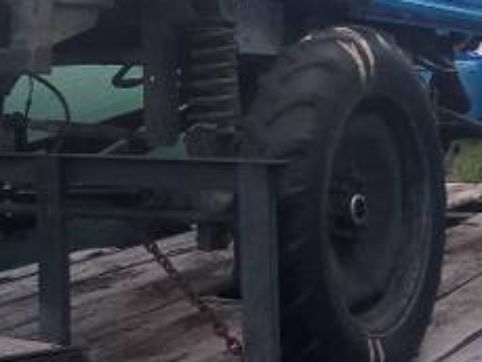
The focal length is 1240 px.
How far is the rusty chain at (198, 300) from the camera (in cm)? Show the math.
Endpoints: (148, 241), (241, 354)
True span: about 38.3 cm
Span in pixels = sqrt((241 - 148)^2 + (354 - 241)^2) = 146 px
Depth = focal length * true span / span in pixels = 1240 * 38.3 / 146 = 325.3 cm
